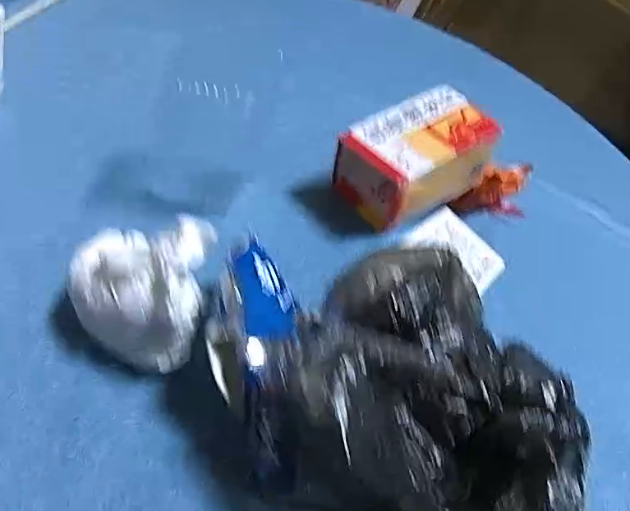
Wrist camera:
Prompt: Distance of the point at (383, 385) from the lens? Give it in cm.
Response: The estimated depth of the point at (383, 385) from the camera is 14.3 cm.

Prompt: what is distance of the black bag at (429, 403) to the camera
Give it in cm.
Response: Looking through the camera, the black bag at (429, 403) is about 13.9 cm away.

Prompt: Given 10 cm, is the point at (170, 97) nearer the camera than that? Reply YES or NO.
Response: NO

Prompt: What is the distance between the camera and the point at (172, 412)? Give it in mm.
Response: The estimated depth of the point at (172, 412) from the camera is 167 mm.

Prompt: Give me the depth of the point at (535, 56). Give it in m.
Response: The camera is separated from the point at (535, 56) by 2.446 m.

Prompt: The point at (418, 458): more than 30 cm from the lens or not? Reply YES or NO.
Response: NO

